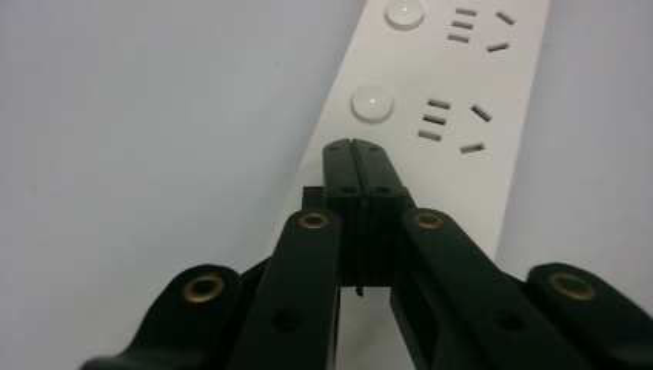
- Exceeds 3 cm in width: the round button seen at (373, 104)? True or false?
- False.
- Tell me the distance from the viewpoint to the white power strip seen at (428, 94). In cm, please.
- About 12.3 cm.
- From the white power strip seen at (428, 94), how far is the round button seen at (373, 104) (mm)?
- About 21 mm.
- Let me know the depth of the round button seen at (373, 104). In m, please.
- About 0.122 m.
